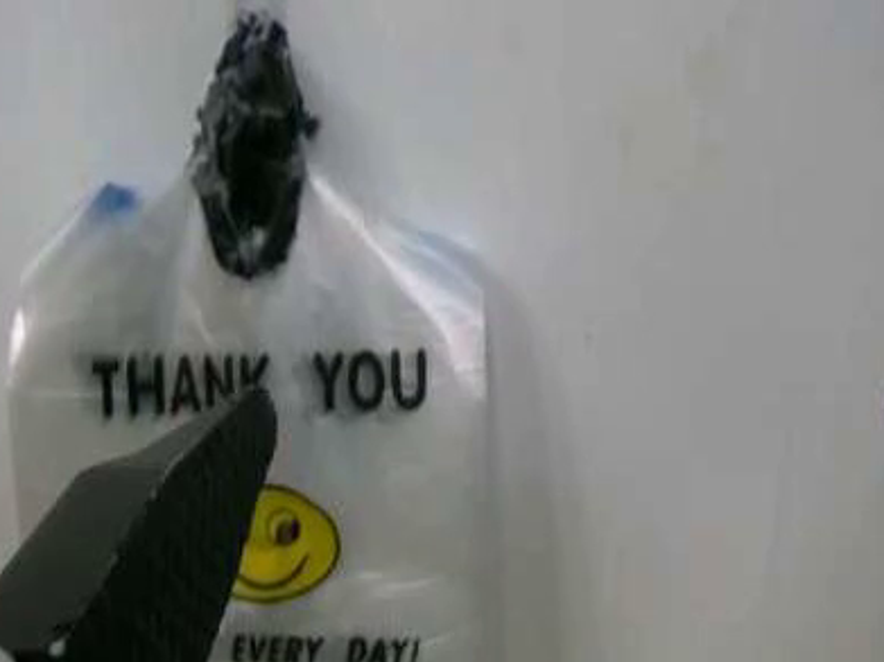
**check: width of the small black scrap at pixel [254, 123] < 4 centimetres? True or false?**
false

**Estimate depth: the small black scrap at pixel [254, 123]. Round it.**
49 centimetres or so.

